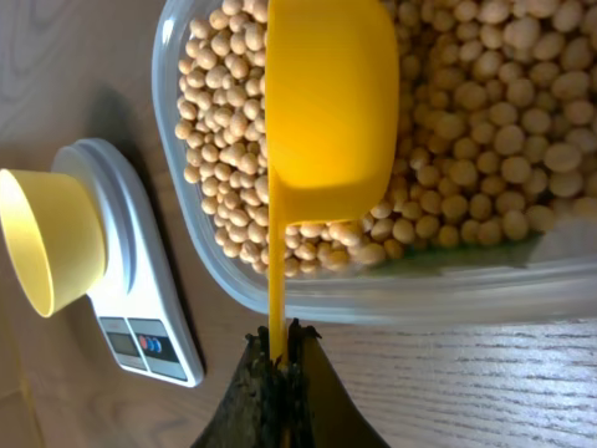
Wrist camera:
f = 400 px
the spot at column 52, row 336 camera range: 64.5 centimeters
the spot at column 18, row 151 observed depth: 54.2 centimeters
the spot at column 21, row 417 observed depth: 90.8 centimeters
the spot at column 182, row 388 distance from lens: 35.6 centimeters
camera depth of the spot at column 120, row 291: 32.4 centimeters
